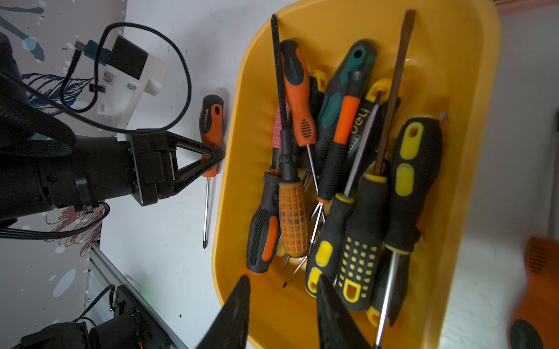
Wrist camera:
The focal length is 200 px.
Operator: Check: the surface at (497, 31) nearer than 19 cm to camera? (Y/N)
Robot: Y
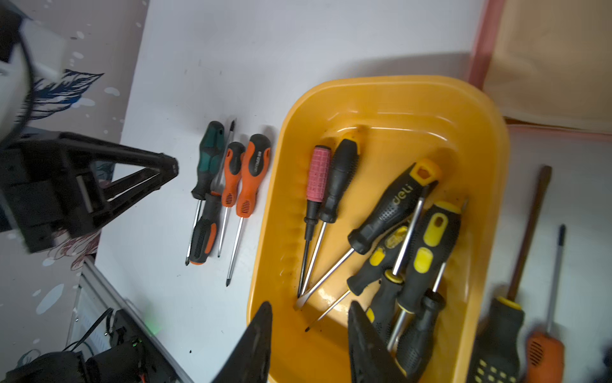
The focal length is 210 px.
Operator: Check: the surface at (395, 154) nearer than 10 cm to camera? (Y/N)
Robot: N
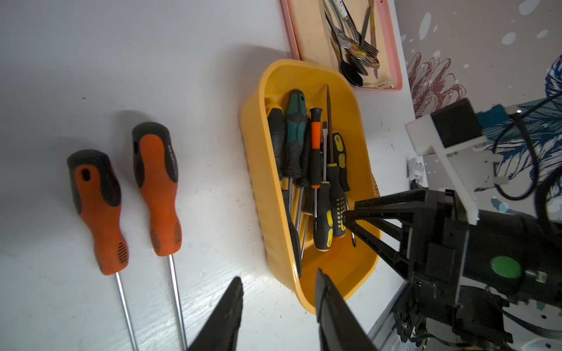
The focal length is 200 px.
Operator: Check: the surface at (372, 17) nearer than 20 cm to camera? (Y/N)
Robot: N
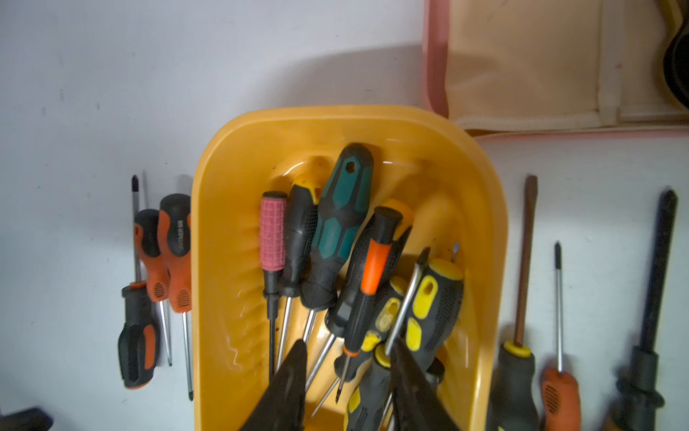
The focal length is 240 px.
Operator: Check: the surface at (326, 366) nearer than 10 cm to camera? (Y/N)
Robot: N
